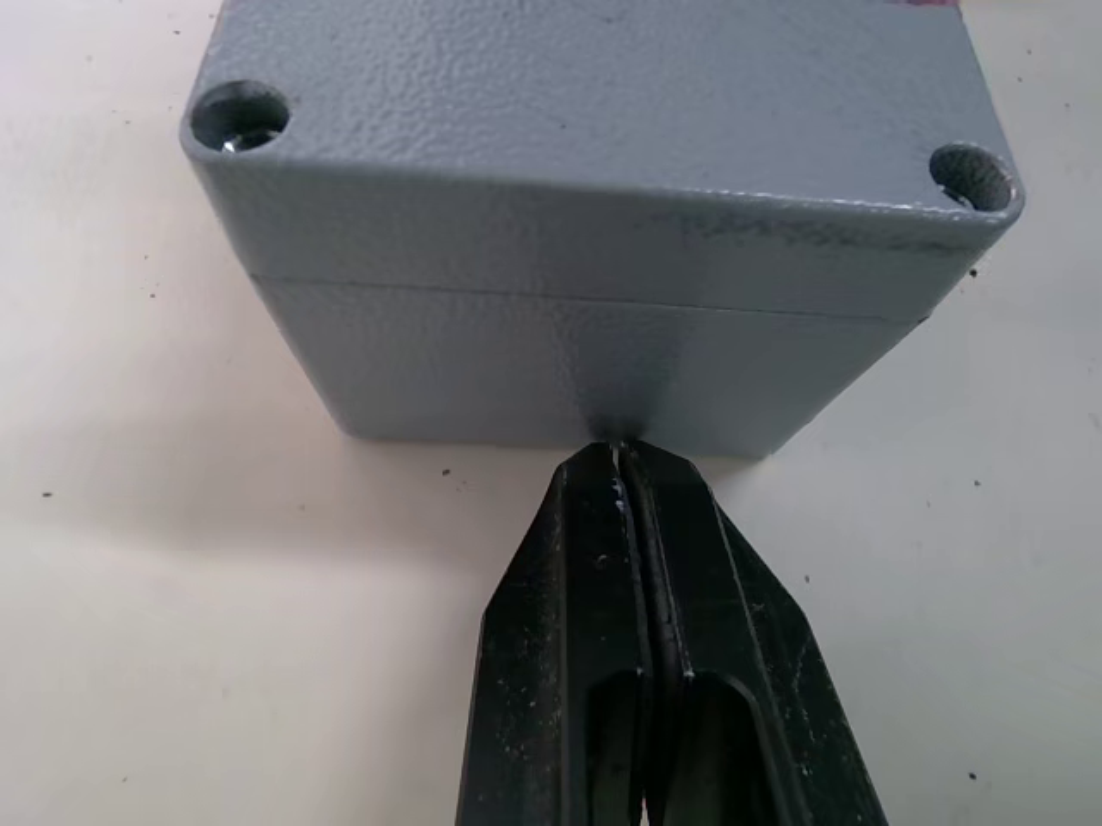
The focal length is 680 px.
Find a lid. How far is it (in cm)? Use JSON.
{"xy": [601, 104], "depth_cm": 5.8}
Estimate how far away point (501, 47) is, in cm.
6.0
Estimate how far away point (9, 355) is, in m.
0.110
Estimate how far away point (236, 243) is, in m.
0.061
